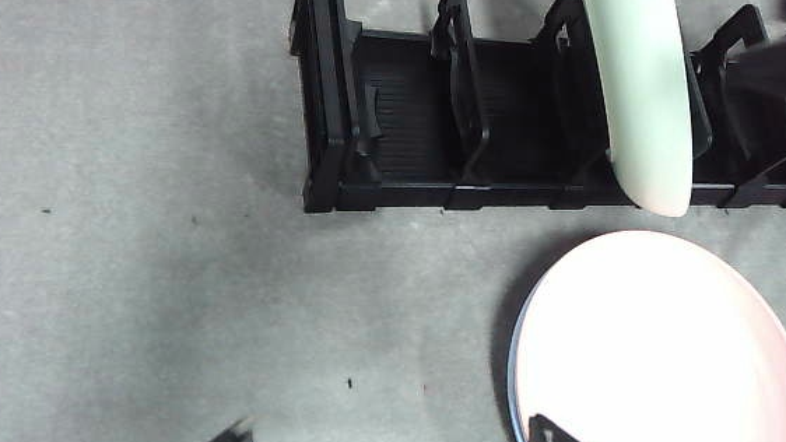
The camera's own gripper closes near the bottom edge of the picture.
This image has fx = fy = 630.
1. how much do we shift the wrist sideways to center the fingers on the pink plate at (669, 367)
1. left: 17.3 cm
2. right: 17.3 cm
2.
2. How far is the pink plate at (669, 367) in front of your fingers, counting only the direction they point?
1. 42.1 cm
2. 25.3 cm
2.
3. How far should the hand move laterally to line up with the green plate at (641, 73)?
1. right: 10.7 cm
2. left: 10.7 cm
1.
4. How far must you still advance to be level with the rack at (396, 101)?
1. 15.0 cm
2. 30.9 cm
3. 63.8 cm
4. 7.3 cm
2.
5. Tell me how far into the scene the green plate at (641, 73) sits, measured from the camera.
1. 27.8 cm
2. 46.9 cm
1.
